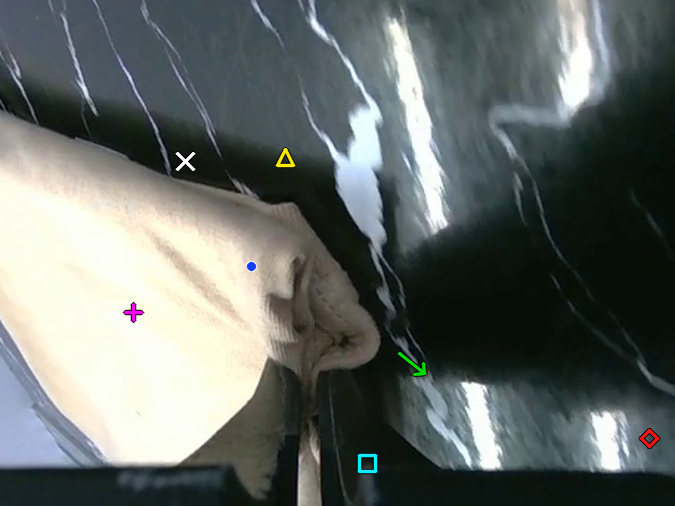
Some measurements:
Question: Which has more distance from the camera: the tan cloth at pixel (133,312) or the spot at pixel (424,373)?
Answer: tan cloth at pixel (133,312)

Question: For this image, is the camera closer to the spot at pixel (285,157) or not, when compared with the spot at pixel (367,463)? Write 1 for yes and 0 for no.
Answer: 0

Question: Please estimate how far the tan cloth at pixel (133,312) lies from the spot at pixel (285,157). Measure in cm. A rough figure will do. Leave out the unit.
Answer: 9

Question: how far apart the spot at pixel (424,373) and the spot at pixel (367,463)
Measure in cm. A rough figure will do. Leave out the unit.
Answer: 5

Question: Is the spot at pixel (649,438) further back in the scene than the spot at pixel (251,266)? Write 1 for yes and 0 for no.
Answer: 0

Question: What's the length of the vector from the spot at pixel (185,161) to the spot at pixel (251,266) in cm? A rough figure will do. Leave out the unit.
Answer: 4

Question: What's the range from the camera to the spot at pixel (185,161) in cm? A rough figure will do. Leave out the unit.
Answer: 15

